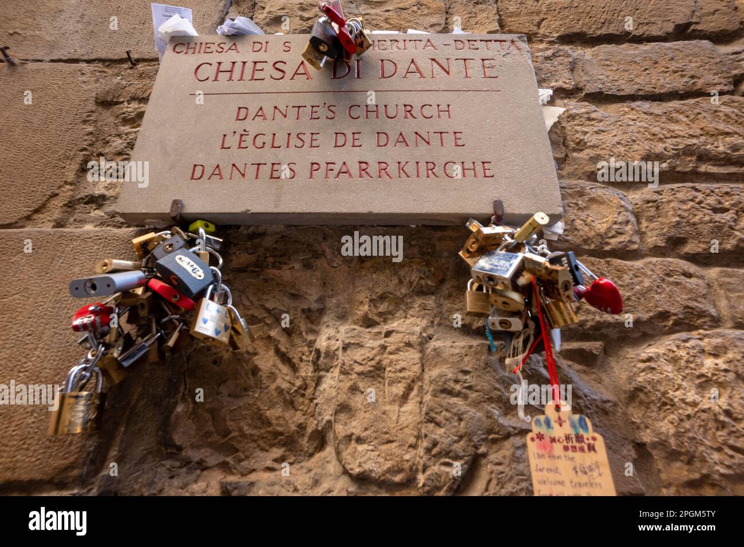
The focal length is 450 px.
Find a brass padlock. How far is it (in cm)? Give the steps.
Pixel: (78, 405)
Edges: (64, 433), (94, 351)
Span in pixels = sqrt((94 - 64)**2 + (433 - 351)**2) = 87 px
True span ~ 7.7 cm
Depth = focal length * true span / span in pixels = 450 * 7.7 / 87 = 39.8 cm
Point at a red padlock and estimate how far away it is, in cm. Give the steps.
Pixel: (171, 294)
Edges: (149, 281), (193, 307)
Span in pixels = sqrt((193 - 149)**2 + (307 - 281)**2) = 51 px
True span ~ 4.9 cm
Depth = focal length * true span / span in pixels = 450 * 4.9 / 51 = 43.2 cm
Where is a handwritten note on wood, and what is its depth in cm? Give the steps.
Pixel: (568, 455)
Edges: (540, 416), (594, 495)
Span in pixels = sqrt((594 - 540)**2 + (495 - 416)**2) = 96 px
True span ~ 8.2 cm
Depth = focal length * true span / span in pixels = 450 * 8.2 / 96 = 38.4 cm
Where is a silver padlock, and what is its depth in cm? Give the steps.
Pixel: (211, 319)
Edges: (207, 289), (215, 341)
Span in pixels = sqrt((215 - 207)**2 + (341 - 289)**2) = 53 px
True span ~ 4.8 cm
Depth = focal length * true span / span in pixels = 450 * 4.8 / 53 = 40.8 cm
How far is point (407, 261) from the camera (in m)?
0.53
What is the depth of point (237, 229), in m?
0.55
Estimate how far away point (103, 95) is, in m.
0.67
